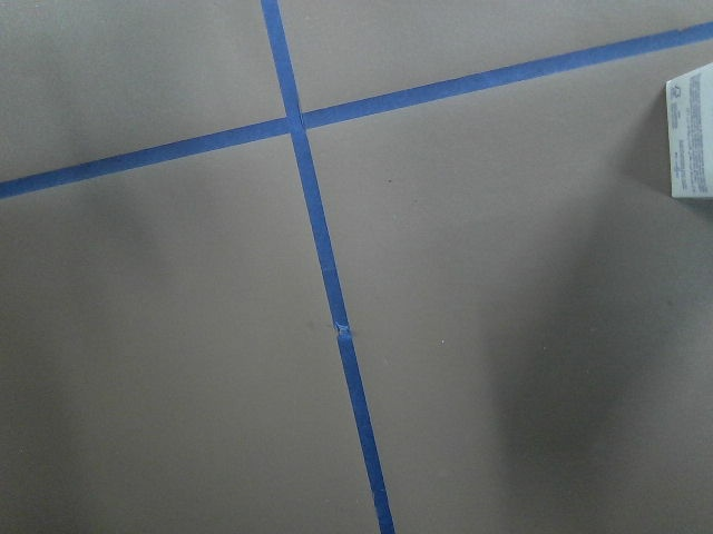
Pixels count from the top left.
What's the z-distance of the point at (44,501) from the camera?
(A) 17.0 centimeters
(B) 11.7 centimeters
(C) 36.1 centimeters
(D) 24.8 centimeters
C
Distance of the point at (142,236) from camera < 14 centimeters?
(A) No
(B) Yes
A
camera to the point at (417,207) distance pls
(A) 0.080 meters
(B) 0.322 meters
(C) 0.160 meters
B
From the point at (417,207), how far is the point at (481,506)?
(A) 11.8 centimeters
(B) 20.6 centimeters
B
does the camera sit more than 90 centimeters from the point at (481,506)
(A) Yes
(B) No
B
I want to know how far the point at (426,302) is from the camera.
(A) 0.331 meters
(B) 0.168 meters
A
